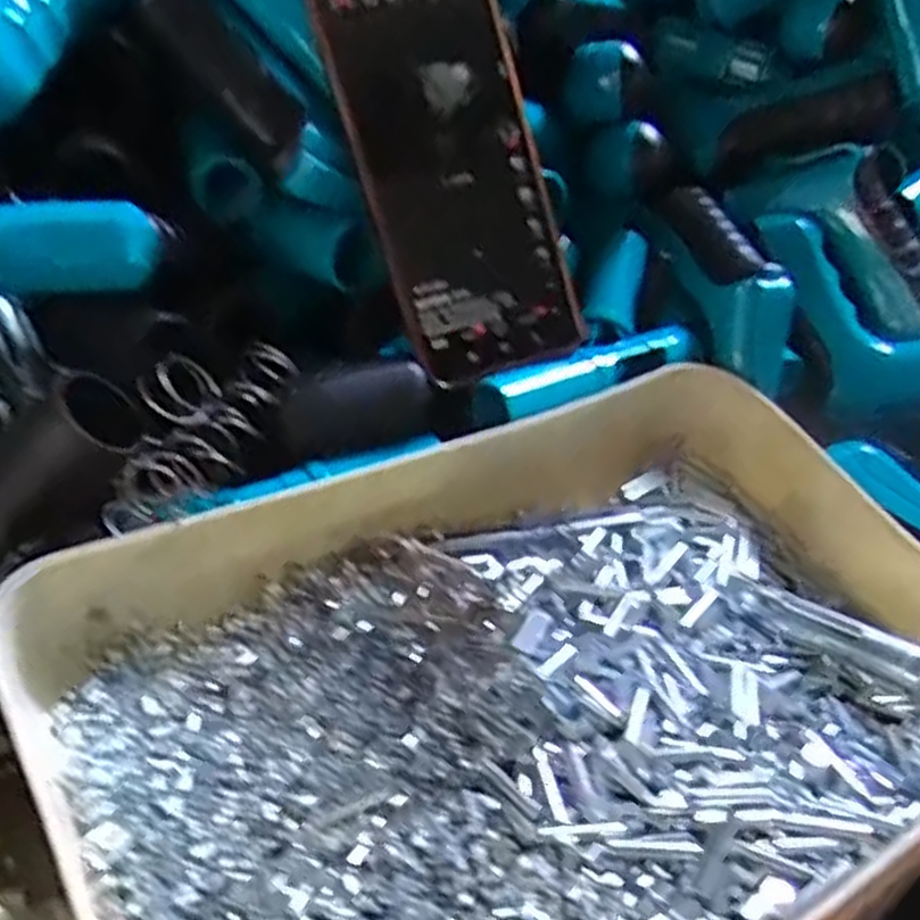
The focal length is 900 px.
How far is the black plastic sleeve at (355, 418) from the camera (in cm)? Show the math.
Edge pixels: (278, 422), (432, 397)
Actual size ≈ 6.3 cm
Size in pixels = √((432 − 278)² + (422 − 397)²) = 156 px
Distance from the camera = focal length × actual size / size in pixels = 900 × 6.3 / 156 = 36.3 cm
